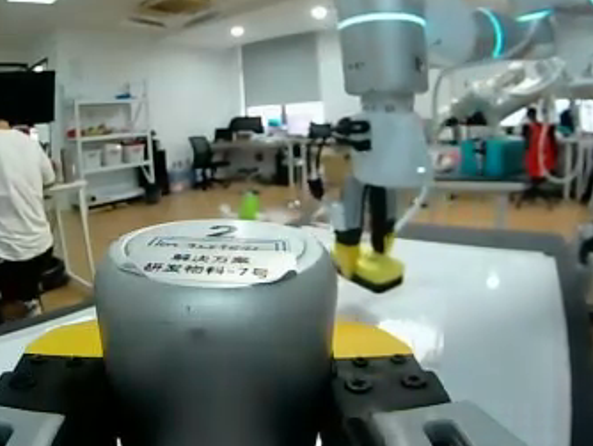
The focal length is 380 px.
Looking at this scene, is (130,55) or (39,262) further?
(130,55)

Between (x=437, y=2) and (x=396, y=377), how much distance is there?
17.19 inches

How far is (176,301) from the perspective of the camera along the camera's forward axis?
0.208ft

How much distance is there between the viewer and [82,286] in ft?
7.296

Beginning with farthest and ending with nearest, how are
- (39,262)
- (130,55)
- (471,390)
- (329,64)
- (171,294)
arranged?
1. (329,64)
2. (130,55)
3. (39,262)
4. (471,390)
5. (171,294)

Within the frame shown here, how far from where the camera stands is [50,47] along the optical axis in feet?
12.838

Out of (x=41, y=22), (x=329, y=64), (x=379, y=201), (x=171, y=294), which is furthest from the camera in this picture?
(x=329, y=64)

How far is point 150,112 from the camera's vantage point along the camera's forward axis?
499.4cm

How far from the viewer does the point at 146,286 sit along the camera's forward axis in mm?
64

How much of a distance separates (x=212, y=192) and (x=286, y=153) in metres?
1.240

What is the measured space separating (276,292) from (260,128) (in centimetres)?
587.1

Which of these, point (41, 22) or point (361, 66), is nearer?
point (361, 66)

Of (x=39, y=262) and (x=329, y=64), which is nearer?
(x=39, y=262)

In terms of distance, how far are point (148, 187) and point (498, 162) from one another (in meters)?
4.506

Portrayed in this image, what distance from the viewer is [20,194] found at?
4.186ft

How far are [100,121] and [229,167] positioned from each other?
2170mm

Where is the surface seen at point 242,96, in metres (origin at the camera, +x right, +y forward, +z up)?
(-0.875, 5.963, 2.093)

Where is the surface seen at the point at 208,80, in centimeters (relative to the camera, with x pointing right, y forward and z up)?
(-139.7, 567.5, 230.3)

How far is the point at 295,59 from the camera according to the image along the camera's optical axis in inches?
214.43

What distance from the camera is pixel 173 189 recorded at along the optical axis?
5448mm

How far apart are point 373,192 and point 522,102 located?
1.388 meters

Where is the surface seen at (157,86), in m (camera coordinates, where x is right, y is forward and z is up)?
(-2.033, 5.004, 2.004)

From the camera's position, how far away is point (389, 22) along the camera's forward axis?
0.326 metres
